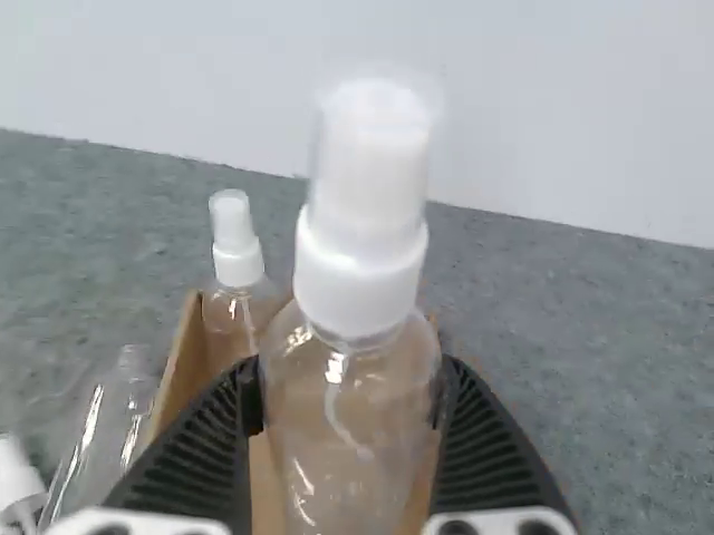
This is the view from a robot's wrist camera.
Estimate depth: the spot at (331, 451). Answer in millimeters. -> From where the picture was taken, the spot at (331, 451) is about 116 mm away.
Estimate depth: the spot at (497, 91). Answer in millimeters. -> From where the picture was taken, the spot at (497, 91) is about 496 mm away.
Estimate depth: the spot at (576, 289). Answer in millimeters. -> From where the picture was taken, the spot at (576, 289) is about 482 mm away.
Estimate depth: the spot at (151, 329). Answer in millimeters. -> From where the picture was taken, the spot at (151, 329) is about 404 mm away.
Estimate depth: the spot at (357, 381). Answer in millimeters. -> From where the picture was taken, the spot at (357, 381) is about 104 mm away.
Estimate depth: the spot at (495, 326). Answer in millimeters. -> From where the picture was taken, the spot at (495, 326) is about 443 mm away.
